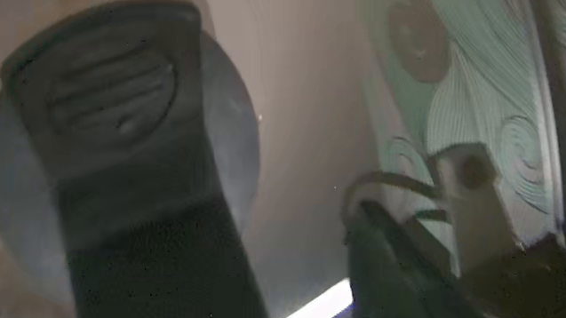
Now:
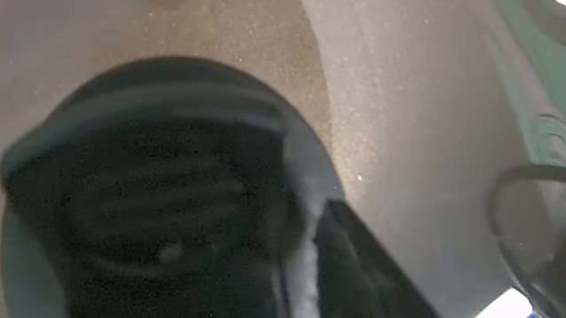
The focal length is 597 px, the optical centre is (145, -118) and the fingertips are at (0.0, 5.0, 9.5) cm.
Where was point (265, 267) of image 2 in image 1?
[193, 128]
